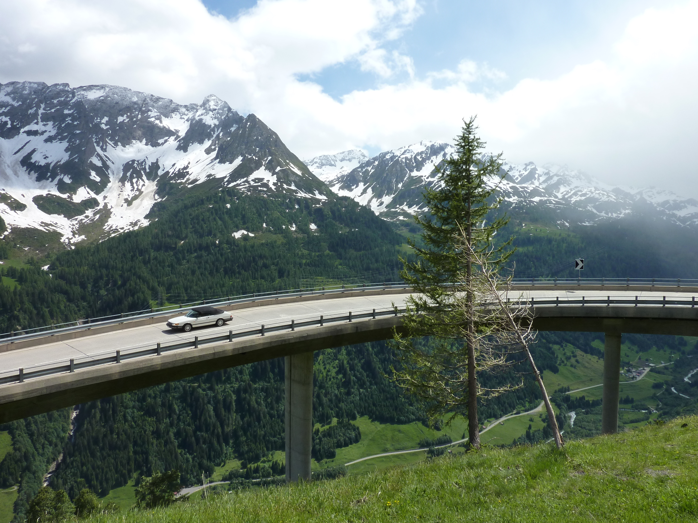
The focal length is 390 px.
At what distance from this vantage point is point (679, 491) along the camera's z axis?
8.24 m

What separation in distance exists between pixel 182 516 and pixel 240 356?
16.1 meters

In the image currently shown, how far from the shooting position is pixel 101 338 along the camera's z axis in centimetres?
2525

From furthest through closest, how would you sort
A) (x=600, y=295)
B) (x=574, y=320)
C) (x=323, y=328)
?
(x=600, y=295), (x=574, y=320), (x=323, y=328)

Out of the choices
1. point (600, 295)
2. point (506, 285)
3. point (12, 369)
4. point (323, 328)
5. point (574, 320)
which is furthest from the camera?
point (600, 295)

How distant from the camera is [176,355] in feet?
68.8

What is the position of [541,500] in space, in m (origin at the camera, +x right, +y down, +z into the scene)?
(4.23, 5.24, 8.48)

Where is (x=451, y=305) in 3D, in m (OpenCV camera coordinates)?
(5.40, 2.34, 20.38)

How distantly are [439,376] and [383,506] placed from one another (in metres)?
13.1

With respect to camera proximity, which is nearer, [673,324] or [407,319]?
[407,319]

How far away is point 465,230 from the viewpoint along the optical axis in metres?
21.1

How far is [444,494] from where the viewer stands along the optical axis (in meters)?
9.32

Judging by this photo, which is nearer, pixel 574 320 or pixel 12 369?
pixel 12 369

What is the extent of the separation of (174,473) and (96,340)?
96.0 feet

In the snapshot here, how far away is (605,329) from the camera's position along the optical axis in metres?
31.2

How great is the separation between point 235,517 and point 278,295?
95.3 ft

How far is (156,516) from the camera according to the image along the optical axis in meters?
8.52

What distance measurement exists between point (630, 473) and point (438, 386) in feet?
38.0

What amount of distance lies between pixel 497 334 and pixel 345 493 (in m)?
8.47

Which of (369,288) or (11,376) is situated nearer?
(11,376)

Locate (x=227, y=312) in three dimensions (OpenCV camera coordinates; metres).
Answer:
(-9.11, 3.85, 29.03)

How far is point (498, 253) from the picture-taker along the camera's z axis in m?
22.7

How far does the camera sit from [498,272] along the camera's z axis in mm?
19500
